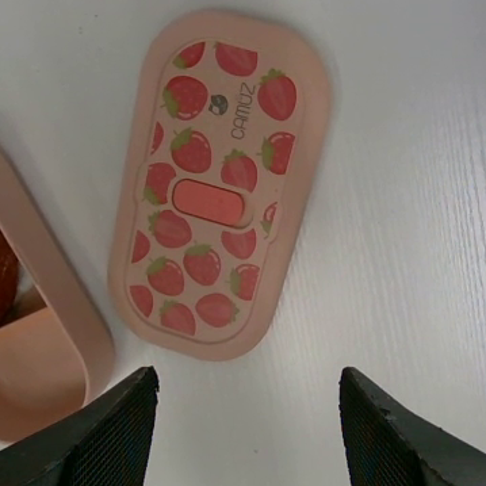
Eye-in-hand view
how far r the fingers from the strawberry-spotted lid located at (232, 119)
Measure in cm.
17.3
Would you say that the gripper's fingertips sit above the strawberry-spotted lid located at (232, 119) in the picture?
no
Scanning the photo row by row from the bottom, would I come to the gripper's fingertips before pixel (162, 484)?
no
